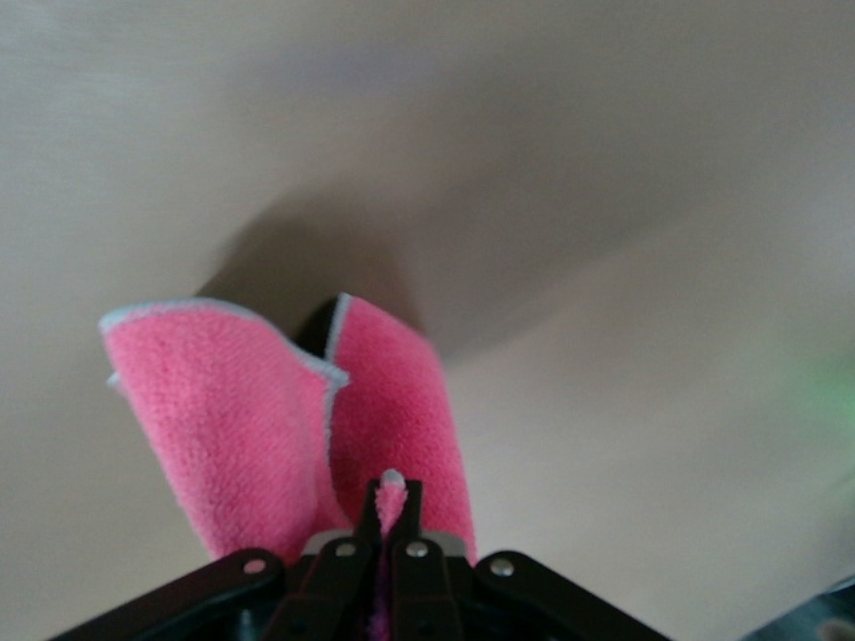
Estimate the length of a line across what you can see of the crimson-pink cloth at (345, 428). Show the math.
Real span: about 10.5 cm
Edge pixels: (146, 434), (453, 425)
Span in pixels = sqrt((453 - 146)^2 + (434 - 425)^2) = 307 px
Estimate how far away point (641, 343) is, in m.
0.324
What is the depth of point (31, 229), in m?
0.209
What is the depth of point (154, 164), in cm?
20.9
